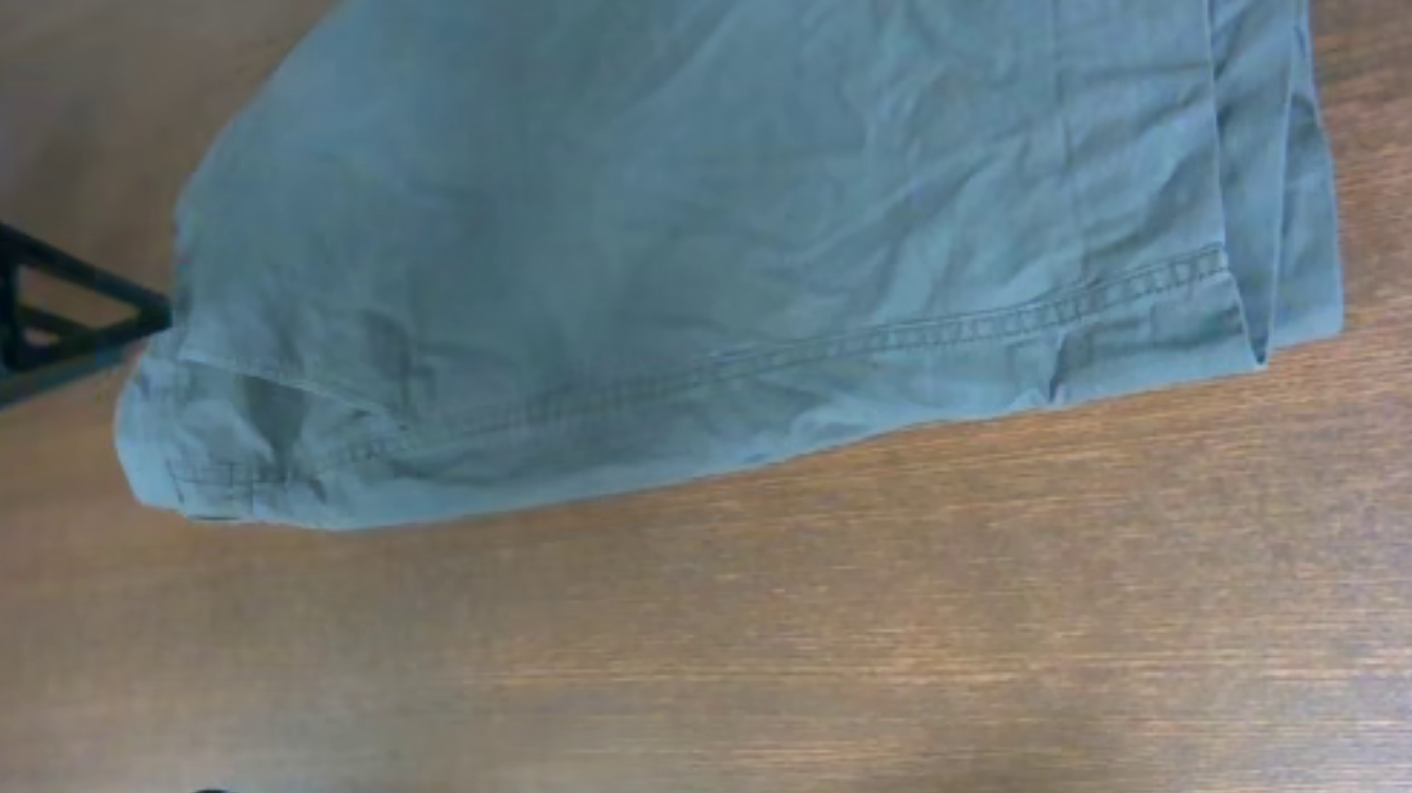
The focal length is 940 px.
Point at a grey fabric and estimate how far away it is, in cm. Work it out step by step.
Position in the image: (619, 242)
Opposite edges: (179, 258), (1335, 258)
Size in pixels = 1335 - 179 = 1156 px
Physical size: about 50.1 cm
Depth = focal length * physical size / size in pixels = 940 * 50.1 / 1156 = 40.7 cm
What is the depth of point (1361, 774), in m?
0.28
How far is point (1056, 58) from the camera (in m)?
0.33
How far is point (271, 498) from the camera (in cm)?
44.2
